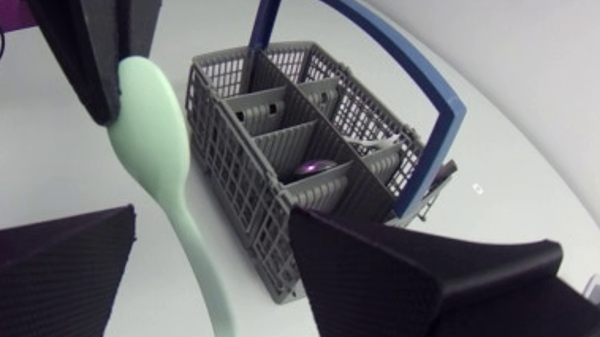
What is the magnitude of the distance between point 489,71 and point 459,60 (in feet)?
0.26

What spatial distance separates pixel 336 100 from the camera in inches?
15.10

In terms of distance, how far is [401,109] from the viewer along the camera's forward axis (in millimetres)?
564

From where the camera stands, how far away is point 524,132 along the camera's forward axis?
0.65 m

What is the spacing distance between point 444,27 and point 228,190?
668 millimetres

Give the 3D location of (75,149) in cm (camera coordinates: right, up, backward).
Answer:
(-24.9, 1.6, -34.6)

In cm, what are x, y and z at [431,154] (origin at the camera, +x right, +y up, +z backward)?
(8.2, 0.7, -21.2)

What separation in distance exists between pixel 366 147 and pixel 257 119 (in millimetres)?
104

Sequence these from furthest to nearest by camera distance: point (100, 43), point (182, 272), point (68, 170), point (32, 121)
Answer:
point (32, 121)
point (68, 170)
point (182, 272)
point (100, 43)

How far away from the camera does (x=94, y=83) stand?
7.3 cm

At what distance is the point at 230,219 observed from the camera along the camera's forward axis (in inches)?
13.35

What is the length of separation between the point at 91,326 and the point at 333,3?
245mm

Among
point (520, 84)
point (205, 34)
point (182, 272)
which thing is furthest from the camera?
point (520, 84)

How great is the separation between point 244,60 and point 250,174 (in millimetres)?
147

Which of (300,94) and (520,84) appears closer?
(300,94)

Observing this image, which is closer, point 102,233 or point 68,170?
point 102,233

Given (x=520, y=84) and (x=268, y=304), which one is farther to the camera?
(x=520, y=84)

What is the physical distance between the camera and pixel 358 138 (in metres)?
0.37

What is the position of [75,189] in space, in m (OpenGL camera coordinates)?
(-0.225, -0.027, -0.315)

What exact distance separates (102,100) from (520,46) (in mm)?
757

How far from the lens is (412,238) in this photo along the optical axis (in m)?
0.07

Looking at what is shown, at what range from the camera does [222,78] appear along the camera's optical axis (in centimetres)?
35.3

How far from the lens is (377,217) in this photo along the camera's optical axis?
273 mm
